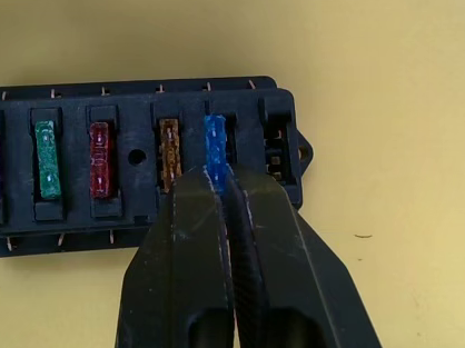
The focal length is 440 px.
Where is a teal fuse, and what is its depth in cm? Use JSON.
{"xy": [49, 179], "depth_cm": 11.2}
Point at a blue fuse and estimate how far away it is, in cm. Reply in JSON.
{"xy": [215, 123], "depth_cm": 11.2}
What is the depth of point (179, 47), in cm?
15.1
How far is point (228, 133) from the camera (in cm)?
12.5
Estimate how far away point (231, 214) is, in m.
0.080
